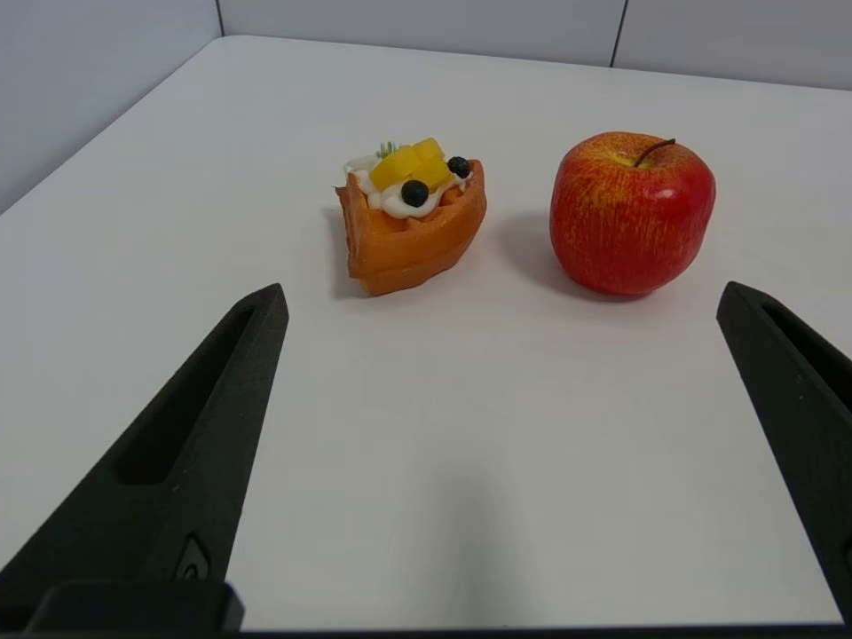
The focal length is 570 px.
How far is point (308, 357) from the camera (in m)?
0.249
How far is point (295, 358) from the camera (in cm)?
24.9
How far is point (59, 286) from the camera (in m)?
0.272
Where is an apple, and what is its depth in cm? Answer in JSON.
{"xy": [634, 185], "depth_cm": 25.4}
